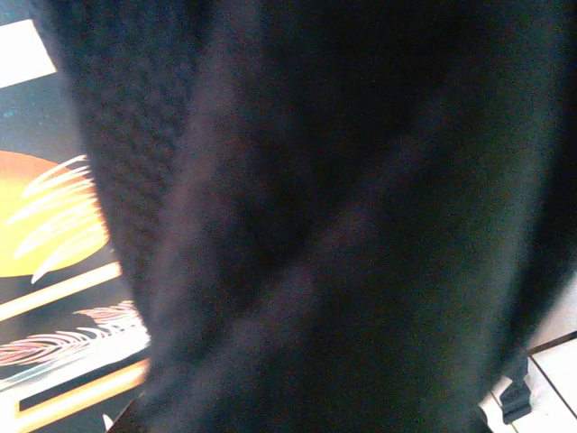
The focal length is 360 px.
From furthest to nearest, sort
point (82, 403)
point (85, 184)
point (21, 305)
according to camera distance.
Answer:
1. point (82, 403)
2. point (21, 305)
3. point (85, 184)

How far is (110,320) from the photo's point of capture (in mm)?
687

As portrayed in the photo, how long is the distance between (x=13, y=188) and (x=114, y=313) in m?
0.36

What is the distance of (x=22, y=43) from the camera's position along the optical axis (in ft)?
0.91

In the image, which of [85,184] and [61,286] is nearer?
[85,184]

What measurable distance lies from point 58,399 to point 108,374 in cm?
10.3

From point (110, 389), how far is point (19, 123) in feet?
1.98

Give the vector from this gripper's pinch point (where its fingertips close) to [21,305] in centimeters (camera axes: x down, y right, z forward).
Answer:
(9.5, -41.0, 44.5)

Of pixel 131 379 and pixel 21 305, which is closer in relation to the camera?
pixel 21 305

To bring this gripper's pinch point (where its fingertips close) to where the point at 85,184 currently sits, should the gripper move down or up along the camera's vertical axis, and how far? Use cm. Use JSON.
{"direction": "up", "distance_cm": 7.6}

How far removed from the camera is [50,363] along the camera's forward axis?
72.2 centimetres

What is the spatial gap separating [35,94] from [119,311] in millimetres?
475

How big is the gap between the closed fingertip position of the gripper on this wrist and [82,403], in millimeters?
819

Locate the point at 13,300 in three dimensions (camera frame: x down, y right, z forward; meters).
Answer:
(0.119, -0.407, 0.523)

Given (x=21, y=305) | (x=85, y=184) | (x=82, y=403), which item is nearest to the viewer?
(x=85, y=184)

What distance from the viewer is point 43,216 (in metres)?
0.42

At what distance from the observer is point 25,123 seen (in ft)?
1.07

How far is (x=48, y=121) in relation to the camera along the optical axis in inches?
13.11

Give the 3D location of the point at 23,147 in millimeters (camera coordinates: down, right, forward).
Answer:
(-71, -259, 345)

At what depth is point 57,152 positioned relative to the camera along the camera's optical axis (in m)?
0.36

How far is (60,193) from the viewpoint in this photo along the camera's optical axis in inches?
15.94

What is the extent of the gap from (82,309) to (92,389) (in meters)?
0.22

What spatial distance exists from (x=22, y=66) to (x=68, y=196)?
6.40 inches

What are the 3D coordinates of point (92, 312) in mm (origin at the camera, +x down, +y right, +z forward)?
(167, -354, 639)

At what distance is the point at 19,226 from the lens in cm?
41.9
